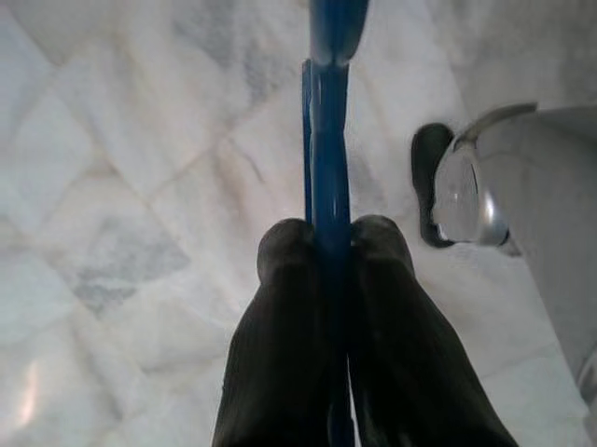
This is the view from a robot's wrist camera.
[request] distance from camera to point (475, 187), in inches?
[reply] 10.4 inches or so.
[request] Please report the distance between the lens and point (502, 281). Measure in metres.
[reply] Approximately 0.599 metres.
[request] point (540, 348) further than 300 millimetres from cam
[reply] yes
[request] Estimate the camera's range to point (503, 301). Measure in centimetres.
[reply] Depth: 60.9 centimetres.
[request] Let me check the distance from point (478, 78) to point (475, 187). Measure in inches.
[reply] Close to 14.0 inches.
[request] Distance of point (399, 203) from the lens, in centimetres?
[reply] 59.1 centimetres.
